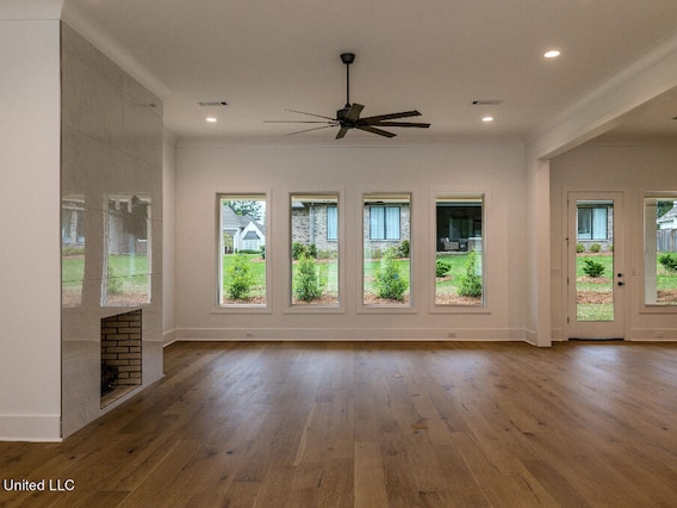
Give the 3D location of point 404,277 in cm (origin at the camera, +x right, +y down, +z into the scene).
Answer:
(107, 37, 787)

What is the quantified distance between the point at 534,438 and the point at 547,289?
417 centimetres

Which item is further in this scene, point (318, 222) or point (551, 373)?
point (318, 222)

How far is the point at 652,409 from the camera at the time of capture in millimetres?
4146

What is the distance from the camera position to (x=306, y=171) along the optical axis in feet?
25.5

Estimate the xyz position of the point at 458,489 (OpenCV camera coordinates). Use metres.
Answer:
(0.67, 1.31, 2.72)

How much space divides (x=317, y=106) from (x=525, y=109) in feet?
8.56

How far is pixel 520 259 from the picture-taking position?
7686 millimetres

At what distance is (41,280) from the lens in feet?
11.5

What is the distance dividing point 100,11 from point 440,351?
547 cm

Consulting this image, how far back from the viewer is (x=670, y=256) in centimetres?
770

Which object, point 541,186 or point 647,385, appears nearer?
point 647,385

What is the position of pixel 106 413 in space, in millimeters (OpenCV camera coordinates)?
(-1940, 1332, 4136)

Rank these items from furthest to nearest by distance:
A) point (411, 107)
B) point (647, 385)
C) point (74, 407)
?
1. point (411, 107)
2. point (647, 385)
3. point (74, 407)

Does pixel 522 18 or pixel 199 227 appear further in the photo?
pixel 199 227

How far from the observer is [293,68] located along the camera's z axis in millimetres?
4848

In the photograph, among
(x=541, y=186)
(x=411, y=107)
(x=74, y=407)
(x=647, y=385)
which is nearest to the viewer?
(x=74, y=407)

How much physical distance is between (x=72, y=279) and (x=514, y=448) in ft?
11.0

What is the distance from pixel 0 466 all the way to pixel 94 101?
8.90 ft

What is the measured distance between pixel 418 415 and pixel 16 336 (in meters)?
3.07

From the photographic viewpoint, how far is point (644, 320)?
25.1ft

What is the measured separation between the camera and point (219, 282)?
788 cm

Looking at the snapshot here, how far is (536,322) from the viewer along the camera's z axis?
722cm
